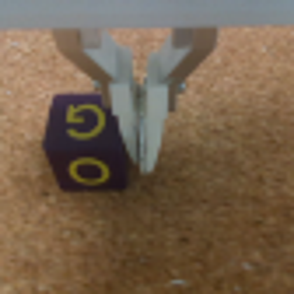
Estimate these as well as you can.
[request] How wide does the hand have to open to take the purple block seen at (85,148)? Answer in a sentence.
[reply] The purple block seen at (85,148) measures 3.3 centimetres across.
